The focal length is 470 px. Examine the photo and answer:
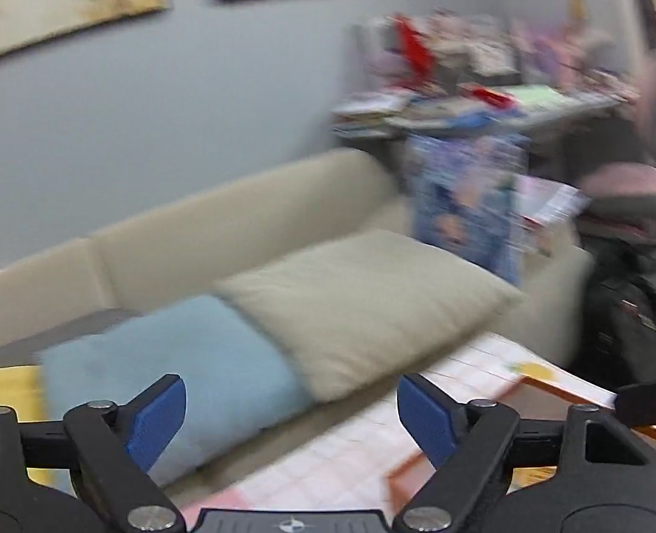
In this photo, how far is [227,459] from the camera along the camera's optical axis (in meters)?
0.65

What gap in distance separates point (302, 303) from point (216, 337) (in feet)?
0.52

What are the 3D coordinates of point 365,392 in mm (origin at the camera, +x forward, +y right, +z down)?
(725, 61, 200)

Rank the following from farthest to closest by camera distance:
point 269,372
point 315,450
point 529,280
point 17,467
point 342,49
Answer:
point 342,49 → point 529,280 → point 269,372 → point 315,450 → point 17,467

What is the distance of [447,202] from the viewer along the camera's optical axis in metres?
1.03

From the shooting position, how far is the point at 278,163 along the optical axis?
5.269ft

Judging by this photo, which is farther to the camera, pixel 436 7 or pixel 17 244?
pixel 436 7

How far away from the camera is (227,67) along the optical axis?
4.760 ft

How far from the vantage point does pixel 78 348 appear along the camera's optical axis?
77.0cm

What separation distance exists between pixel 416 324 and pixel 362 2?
1494 millimetres

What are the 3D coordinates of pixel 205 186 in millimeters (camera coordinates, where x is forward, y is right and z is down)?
(1478, -398, -263)

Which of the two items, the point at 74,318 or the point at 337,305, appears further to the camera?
the point at 74,318

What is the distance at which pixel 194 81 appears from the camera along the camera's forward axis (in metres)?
1.40

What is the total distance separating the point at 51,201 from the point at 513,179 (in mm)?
1261

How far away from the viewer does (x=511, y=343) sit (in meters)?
0.77

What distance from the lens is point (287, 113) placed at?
1.59 m

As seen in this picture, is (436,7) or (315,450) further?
(436,7)

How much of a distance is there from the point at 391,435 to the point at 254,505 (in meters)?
0.21

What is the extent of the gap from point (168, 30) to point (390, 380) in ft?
4.18

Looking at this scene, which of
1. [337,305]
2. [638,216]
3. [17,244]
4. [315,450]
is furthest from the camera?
[638,216]

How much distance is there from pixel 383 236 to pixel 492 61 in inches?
46.04

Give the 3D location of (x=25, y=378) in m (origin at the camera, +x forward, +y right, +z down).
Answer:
(0.735, -0.570, 0.214)

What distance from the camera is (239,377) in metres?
0.68
